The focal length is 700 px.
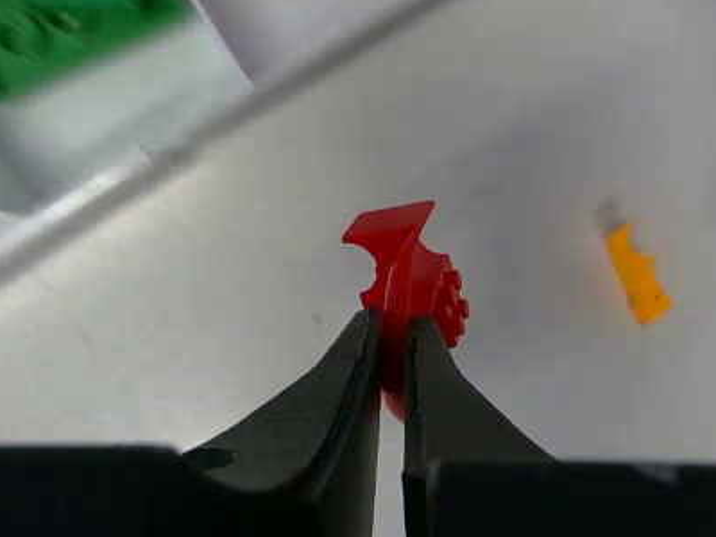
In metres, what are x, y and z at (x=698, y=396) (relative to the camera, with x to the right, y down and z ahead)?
(0.138, 0.052, 0.273)

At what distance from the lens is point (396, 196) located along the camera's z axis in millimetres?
250

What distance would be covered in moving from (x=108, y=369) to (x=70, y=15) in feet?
0.384

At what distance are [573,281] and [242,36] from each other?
0.148m

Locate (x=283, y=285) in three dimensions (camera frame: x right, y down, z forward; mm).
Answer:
(-26, 6, 252)

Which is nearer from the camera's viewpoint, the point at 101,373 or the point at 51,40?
the point at 51,40

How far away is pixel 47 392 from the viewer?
0.251 metres

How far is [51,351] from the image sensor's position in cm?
24.9

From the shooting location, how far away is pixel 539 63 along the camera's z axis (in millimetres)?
247

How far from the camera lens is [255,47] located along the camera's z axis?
0.768 feet

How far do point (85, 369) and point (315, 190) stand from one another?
3.95 inches

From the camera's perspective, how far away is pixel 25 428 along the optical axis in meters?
0.252

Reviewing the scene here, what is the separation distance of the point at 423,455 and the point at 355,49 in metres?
0.189

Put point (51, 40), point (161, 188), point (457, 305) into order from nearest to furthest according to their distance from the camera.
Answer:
point (457, 305), point (51, 40), point (161, 188)

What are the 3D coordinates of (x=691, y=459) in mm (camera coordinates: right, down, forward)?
(136, 78, 277)

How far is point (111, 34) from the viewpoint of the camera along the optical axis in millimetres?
220

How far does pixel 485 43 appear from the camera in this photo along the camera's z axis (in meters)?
0.244

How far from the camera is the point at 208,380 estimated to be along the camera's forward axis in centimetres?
25.5

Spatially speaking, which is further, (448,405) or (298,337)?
(298,337)

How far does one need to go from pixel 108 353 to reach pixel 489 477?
237mm

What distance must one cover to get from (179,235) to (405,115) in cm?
8.8

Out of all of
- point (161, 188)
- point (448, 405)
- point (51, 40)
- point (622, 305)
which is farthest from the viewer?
point (622, 305)
